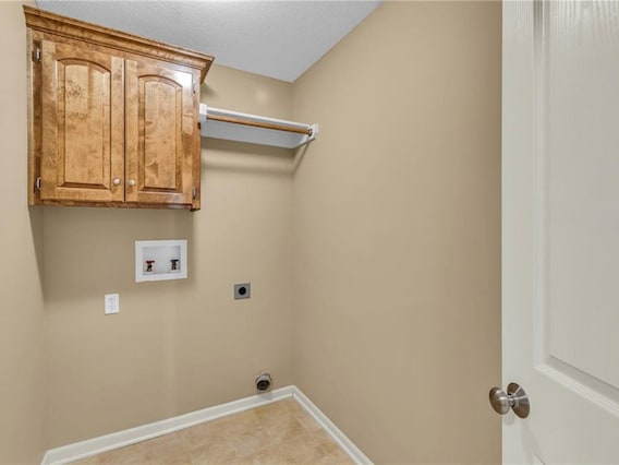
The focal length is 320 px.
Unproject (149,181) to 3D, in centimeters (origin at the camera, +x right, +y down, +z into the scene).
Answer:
(-89, -28, 180)

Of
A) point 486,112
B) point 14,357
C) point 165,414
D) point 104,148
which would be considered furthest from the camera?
point 165,414

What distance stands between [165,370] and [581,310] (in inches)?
91.9

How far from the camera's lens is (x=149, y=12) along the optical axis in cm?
174

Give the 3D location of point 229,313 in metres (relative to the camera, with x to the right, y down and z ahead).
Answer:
(-0.60, 0.61, 2.40)

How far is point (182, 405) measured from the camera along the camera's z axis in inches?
87.8

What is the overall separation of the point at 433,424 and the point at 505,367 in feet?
2.61

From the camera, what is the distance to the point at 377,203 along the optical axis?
5.61 feet

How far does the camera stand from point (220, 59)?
2.23m

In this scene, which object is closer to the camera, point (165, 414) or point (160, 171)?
point (160, 171)

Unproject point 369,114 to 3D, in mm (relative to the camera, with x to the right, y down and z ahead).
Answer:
(334, -650, 1747)

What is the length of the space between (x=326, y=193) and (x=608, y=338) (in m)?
1.74

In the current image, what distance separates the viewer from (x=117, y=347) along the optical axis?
2.06m

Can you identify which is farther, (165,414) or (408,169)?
(165,414)

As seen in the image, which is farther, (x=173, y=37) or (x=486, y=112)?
(x=173, y=37)

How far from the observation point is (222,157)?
7.66 ft

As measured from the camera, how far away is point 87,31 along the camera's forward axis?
1629 millimetres

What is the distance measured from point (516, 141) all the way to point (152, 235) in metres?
2.10

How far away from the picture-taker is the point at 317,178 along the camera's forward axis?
7.41ft

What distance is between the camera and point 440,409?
1.36 meters

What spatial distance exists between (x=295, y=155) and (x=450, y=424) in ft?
6.52

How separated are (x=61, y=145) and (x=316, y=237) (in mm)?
1526

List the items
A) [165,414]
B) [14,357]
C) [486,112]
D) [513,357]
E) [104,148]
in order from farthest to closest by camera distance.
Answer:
[165,414] → [104,148] → [14,357] → [486,112] → [513,357]
